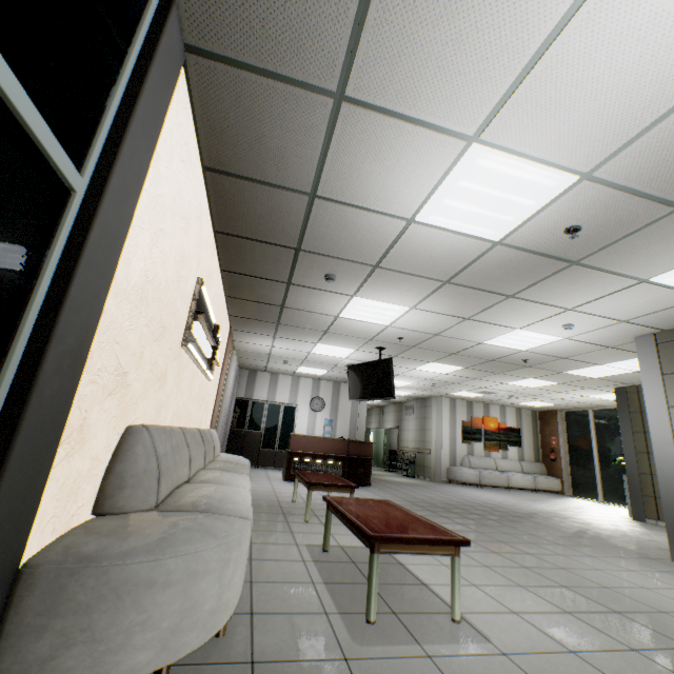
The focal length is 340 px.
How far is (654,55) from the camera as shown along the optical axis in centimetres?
183

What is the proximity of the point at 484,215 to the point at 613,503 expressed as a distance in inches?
520

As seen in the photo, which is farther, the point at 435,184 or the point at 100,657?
the point at 435,184

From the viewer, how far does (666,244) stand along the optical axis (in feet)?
10.9

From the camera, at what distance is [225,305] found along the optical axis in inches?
244

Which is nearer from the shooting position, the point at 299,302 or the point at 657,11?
the point at 657,11

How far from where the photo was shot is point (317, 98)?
7.39 ft

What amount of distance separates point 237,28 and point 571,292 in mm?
4575

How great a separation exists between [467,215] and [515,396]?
10839 millimetres

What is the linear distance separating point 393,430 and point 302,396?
28.1 ft

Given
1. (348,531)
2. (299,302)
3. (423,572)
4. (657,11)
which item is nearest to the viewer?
(657,11)

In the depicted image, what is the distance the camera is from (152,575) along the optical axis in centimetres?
141

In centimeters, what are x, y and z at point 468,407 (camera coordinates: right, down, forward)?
(551, 295, 1417)

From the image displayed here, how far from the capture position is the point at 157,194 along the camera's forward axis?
2088 millimetres

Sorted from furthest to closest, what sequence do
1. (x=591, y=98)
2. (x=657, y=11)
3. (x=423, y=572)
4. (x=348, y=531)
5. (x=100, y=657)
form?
(x=348, y=531), (x=423, y=572), (x=591, y=98), (x=657, y=11), (x=100, y=657)

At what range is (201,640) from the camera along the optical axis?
5.18ft

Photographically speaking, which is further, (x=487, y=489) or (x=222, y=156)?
(x=487, y=489)

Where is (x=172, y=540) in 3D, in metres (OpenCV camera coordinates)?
(-0.76, 0.94, 1.56)

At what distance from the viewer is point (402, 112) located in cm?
229

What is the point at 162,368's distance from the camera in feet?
9.31

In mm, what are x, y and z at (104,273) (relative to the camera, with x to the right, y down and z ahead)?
(-1068, -293, 1550)

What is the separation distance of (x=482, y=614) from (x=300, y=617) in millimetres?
1387

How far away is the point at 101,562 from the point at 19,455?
21.2 inches
